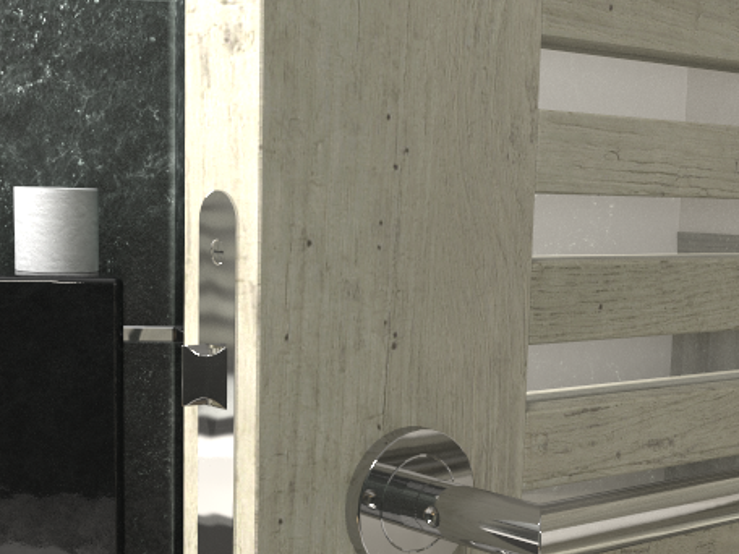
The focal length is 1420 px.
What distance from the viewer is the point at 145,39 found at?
246cm

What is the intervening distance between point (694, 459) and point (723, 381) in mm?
59

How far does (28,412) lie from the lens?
2.23 meters

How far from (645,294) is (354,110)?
0.62 feet

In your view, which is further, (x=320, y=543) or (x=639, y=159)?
(x=639, y=159)

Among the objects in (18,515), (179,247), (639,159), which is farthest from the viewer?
(179,247)

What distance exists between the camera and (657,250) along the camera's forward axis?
0.69 metres

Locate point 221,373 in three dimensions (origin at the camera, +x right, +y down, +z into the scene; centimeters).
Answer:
(-6, 4, 54)

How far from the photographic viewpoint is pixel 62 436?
2.24 m

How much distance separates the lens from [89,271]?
7.58 ft

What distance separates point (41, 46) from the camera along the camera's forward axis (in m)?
2.43

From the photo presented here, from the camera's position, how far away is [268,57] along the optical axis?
20.5 inches

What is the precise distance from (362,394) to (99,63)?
1980mm

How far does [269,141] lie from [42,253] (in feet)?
5.94

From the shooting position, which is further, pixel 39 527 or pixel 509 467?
pixel 39 527

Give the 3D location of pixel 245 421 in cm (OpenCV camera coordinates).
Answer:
(-5, 5, 54)

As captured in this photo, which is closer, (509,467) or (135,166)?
(509,467)

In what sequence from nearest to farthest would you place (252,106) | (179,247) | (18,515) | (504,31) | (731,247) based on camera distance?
(252,106) → (504,31) → (731,247) → (18,515) → (179,247)

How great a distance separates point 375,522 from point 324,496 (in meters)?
0.02

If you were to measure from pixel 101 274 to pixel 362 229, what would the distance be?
1.77 m

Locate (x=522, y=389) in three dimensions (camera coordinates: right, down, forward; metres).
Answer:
(0.07, 0.05, 0.61)

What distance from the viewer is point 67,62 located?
244 centimetres

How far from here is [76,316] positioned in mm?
2232
